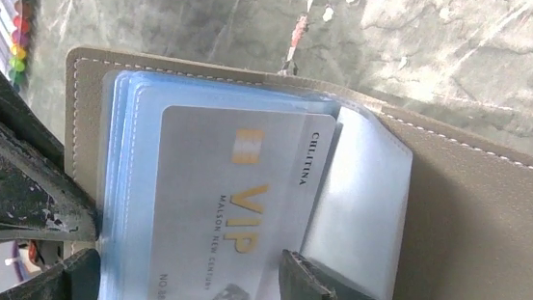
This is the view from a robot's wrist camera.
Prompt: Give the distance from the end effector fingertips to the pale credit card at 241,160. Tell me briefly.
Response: Around 4.5 centimetres to the pale credit card.

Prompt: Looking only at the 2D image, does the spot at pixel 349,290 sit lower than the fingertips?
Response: Yes.

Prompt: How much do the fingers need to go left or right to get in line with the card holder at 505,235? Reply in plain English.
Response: 8.3 centimetres right to line up with the card holder at 505,235.

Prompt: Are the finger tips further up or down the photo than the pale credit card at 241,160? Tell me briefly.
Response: In the photo, the finger tips appear further down.

